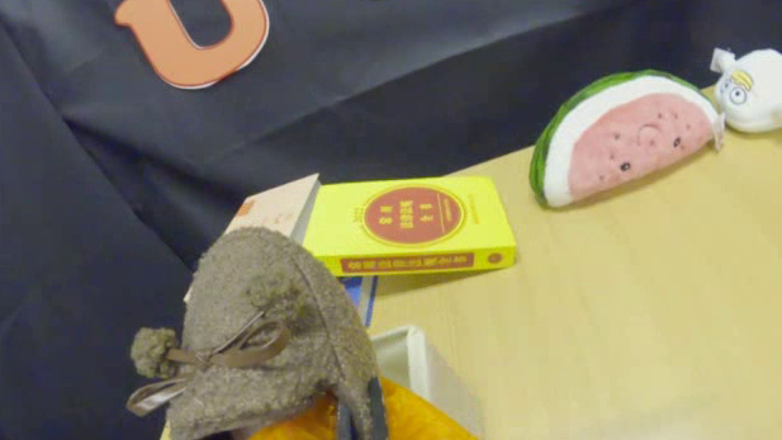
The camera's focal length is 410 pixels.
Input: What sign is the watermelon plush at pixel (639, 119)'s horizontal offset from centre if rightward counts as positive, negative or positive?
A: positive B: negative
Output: A
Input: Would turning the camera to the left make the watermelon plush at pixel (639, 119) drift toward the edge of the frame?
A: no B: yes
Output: B
